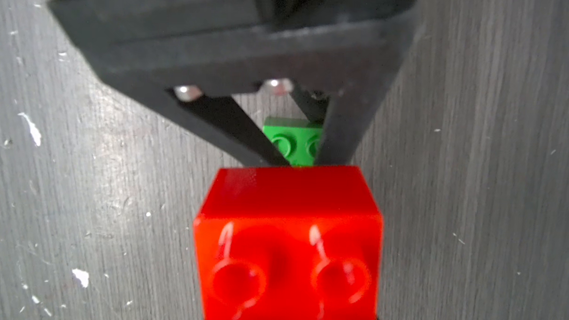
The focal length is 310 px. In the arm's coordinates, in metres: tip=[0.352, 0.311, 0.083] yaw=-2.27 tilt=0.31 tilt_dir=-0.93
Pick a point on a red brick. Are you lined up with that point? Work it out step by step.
Red brick: pixel (287, 269)
Going straight down, the gripper lands at: (295, 208)
Offset right in the image ≈ -0.006 m
Offset up in the image ≈ 0.032 m (measured in the arm's xy plane; from this camera angle, the point appears below the landing spot)
Image right, in the arm's axes = (cos(yaw), sin(yaw)) = (cos(-2.27), sin(-2.27)) = (-0.644, -0.765)
Image up, in the arm's axes = (-sin(yaw), cos(yaw)) = (0.765, -0.644)
Move = offset right · image right + offset up · image up = -0.006 · (-0.644, -0.765) + 0.032 · (0.765, -0.644) = (0.028, -0.016) m
New position = tip + move = (0.352, 0.311) + (0.028, -0.016) = (0.380, 0.295) m
Length of the move = √(0.028² + (-0.016)²) = 0.032 m
Lined up (within 0.02 m)? 0.032 ≥ 0.02, so no
